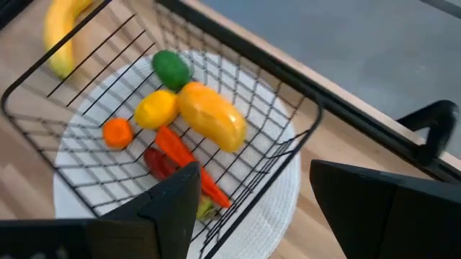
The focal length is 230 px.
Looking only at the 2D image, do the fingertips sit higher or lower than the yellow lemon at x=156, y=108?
Lower.
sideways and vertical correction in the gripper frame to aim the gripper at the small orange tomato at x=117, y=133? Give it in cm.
Left: 18 centimeters and down: 7 centimeters.
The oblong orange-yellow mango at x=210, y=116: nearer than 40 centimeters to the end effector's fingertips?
Yes.
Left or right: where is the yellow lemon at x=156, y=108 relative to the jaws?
Left.
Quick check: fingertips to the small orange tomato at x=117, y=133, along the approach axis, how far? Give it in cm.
~22 centimeters.
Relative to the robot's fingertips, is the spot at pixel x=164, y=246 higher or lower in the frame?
Lower.
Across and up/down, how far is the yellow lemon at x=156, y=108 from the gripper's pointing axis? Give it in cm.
Left: 12 centimeters and down: 3 centimeters.
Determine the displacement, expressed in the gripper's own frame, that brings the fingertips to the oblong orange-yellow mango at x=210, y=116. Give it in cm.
Left: 4 centimeters, down: 3 centimeters and forward: 20 centimeters.
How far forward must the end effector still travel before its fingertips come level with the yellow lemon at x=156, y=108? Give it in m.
~0.22 meters.
